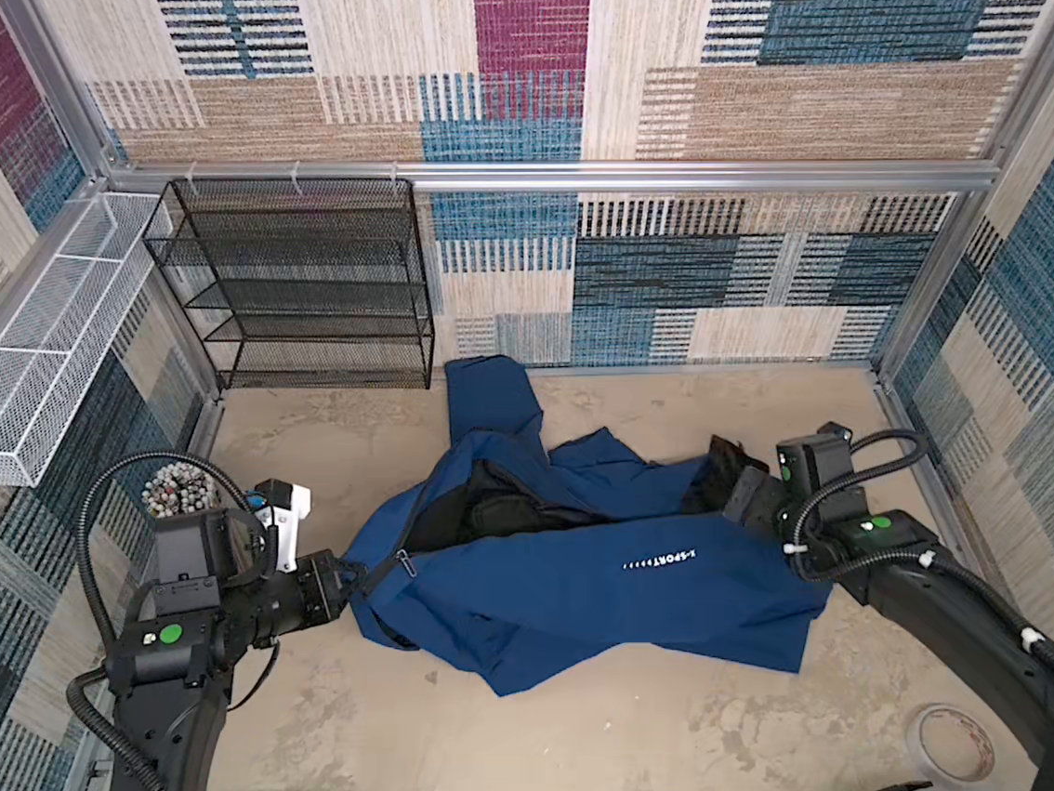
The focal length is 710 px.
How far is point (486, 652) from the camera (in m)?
0.869
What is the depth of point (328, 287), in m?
1.130
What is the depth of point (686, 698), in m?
0.876
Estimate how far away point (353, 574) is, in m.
0.743
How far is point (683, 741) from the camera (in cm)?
84.9
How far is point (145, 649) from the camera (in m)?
0.512
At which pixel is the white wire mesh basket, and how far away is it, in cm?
(4, 428), 71.3 cm
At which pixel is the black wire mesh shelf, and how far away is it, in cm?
(286, 283), 111.9 cm
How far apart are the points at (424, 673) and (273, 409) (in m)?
0.547
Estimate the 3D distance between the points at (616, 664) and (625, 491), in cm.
23.3
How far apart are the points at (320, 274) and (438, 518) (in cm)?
46.5
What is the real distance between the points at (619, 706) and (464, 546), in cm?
28.3
